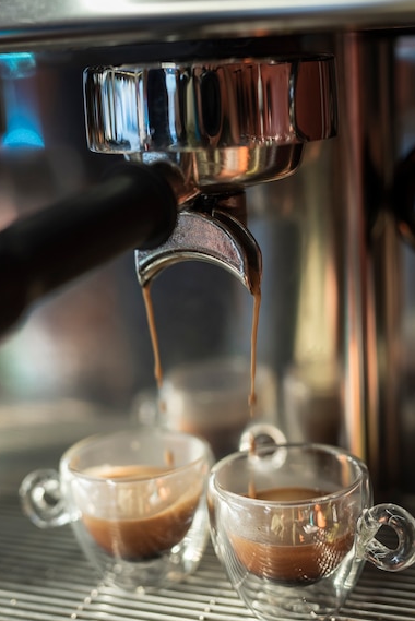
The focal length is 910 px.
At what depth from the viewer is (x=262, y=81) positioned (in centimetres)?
36

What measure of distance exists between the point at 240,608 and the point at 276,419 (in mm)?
133

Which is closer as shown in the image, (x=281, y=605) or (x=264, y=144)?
(x=264, y=144)

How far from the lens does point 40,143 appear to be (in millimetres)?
568

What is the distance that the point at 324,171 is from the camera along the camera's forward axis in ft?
1.65

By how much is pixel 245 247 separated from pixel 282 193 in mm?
127

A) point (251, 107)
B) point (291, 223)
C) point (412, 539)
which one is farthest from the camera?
point (291, 223)

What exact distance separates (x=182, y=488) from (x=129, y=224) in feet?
0.75

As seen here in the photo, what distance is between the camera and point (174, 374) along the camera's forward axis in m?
0.59

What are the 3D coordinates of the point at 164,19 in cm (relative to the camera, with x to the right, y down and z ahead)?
(-1, -10, 30)

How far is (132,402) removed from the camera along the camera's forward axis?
602 millimetres

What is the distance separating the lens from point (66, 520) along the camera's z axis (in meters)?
0.54

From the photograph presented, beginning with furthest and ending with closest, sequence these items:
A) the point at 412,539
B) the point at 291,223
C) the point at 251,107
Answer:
the point at 291,223, the point at 412,539, the point at 251,107

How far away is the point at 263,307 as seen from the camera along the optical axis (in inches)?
21.5

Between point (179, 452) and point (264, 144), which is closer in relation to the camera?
point (264, 144)

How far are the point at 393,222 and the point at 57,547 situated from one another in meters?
0.28

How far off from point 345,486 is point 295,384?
79 mm

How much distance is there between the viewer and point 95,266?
303 millimetres

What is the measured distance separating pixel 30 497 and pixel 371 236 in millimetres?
254

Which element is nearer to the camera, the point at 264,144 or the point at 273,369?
the point at 264,144

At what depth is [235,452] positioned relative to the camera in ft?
1.77

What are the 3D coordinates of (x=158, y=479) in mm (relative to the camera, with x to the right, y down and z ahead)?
(-26, 92, 498)

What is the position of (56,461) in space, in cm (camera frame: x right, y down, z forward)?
(-11, 11, 64)
